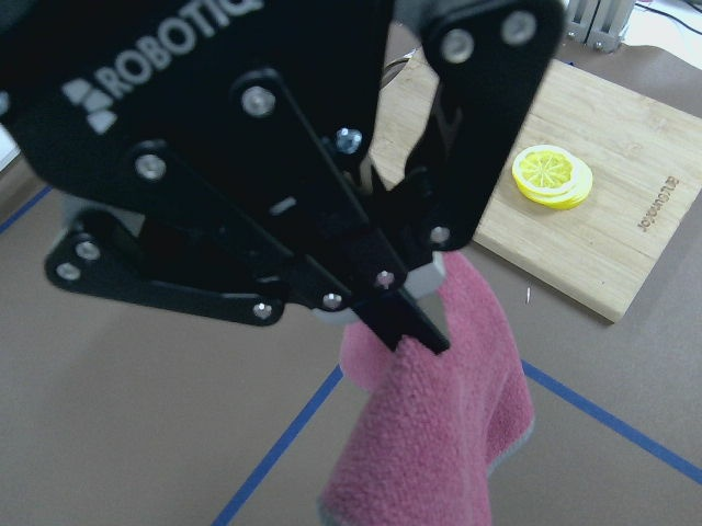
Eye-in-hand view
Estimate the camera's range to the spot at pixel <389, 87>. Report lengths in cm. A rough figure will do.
roughly 57 centimetres
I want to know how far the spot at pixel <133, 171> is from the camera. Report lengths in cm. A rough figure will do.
roughly 10 centimetres
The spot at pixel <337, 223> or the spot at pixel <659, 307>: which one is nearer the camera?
the spot at pixel <337, 223>
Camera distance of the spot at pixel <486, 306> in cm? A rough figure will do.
roughly 20 centimetres
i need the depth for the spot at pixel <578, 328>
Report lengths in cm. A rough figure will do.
roughly 43 centimetres
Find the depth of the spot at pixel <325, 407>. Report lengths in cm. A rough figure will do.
roughly 42 centimetres
